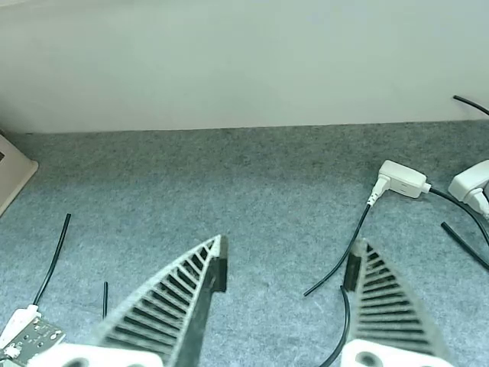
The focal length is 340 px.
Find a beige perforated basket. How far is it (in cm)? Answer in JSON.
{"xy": [17, 168], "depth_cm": 58.0}
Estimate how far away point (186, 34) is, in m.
0.413
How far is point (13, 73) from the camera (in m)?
0.531
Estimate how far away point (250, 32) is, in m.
0.394
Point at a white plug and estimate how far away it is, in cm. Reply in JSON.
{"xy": [398, 177], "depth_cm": 38.8}
